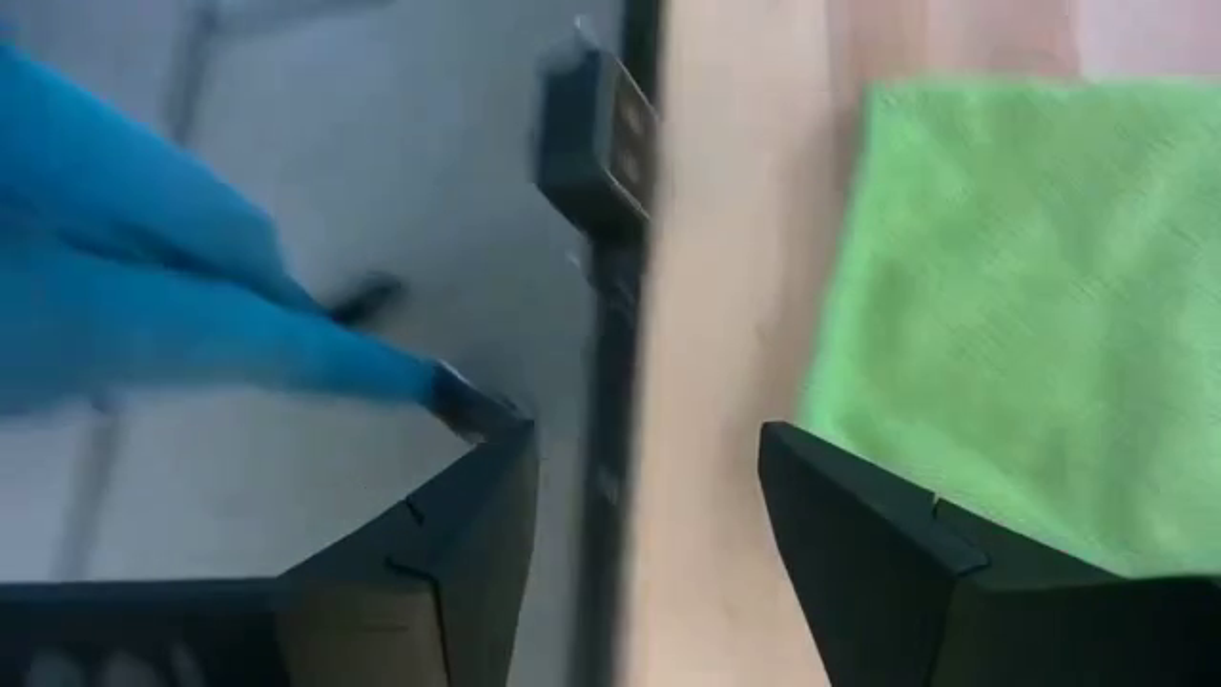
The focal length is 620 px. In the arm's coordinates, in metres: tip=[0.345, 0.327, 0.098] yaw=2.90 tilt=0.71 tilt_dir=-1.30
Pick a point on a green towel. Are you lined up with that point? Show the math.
Green towel: at (1015, 374)
Where the gripper would land if lowered straight down: (760, 469)
Gap right in the image ≈ 0.075 m
Gap up in the image ≈ 0.026 m
Image right, in the arm's axes = (cos(yaw), sin(yaw)) = (cos(2.90), sin(2.90)) = (-0.971, 0.239)
Image up, in the arm's axes = (-sin(yaw), cos(yaw)) = (-0.239, -0.971)
Move = gap right × image right + gap up × image up = 0.075 × (-0.971, 0.239) + 0.026 × (-0.239, -0.971) = (-0.079, -0.007) m
New position = tip + move = (0.345, 0.327) + (-0.079, -0.007) = (0.266, 0.320) m
Distance to move = √((-0.079)² + (-0.007)²) = 0.079 m
Lined up (within 0.02 m)? 0.079 ≥ 0.02, so no
